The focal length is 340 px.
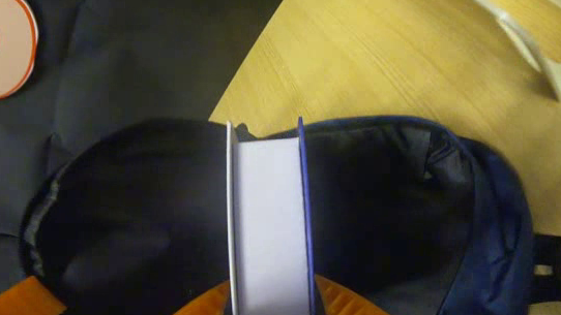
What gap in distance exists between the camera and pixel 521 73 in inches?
9.06

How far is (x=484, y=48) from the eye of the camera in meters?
0.257

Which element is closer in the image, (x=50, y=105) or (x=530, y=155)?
(x=530, y=155)

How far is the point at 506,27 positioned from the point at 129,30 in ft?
1.621

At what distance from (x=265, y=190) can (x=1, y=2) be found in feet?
1.564

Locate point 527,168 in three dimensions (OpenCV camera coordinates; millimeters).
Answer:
(214, 15, 231)

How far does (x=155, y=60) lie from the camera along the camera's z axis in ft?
1.715

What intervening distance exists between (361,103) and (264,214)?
27.3 centimetres

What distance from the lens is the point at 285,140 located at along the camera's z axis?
15.2 centimetres

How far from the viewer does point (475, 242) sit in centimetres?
19.9

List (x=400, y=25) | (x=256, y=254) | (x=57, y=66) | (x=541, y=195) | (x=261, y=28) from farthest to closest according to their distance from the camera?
(x=261, y=28) > (x=57, y=66) > (x=400, y=25) > (x=541, y=195) > (x=256, y=254)

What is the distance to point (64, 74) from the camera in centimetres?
46.1

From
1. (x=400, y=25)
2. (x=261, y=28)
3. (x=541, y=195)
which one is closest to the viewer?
(x=541, y=195)

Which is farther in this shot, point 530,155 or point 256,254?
point 530,155

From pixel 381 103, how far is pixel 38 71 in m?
0.528

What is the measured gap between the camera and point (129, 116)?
61.7 cm

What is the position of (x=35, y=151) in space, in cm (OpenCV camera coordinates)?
(-51.0, -0.7, 56.1)

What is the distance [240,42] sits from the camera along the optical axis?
575 millimetres

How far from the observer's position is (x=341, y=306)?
0.384 ft

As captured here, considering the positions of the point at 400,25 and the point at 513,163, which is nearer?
the point at 513,163

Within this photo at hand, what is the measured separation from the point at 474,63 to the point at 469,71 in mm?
11

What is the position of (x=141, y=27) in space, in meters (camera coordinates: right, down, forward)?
(-0.215, -0.230, 0.449)

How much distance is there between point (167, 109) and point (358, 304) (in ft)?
2.025
